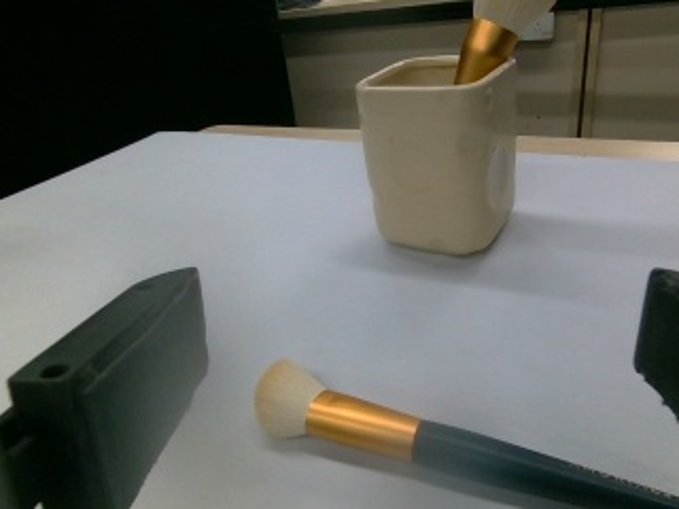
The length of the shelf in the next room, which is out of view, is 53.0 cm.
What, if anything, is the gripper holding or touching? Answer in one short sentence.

The gripper isn't holding or touching anything.

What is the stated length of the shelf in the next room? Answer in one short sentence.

The shelf in the next room is 53.0 cm long.

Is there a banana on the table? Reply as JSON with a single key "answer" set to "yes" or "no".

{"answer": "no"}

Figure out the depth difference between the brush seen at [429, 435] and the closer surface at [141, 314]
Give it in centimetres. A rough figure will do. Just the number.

10

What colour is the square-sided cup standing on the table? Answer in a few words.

Cream or off-white

